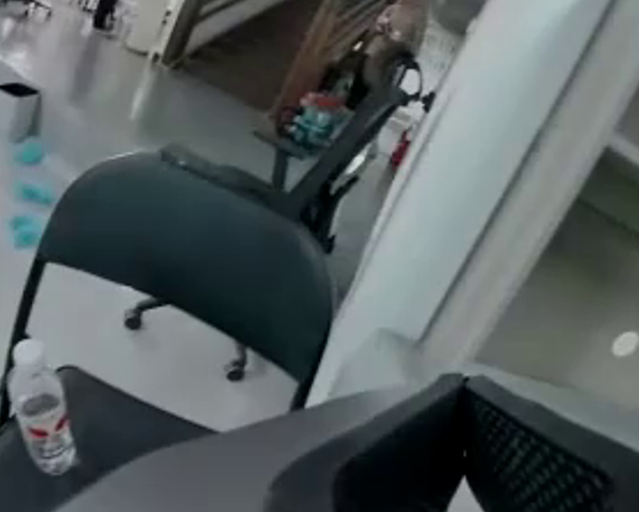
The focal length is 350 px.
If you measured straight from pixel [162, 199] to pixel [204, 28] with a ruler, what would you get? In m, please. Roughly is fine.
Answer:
3.6 m
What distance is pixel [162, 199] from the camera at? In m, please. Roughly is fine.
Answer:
0.5 m
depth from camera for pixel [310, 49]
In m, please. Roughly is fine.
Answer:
2.9 m
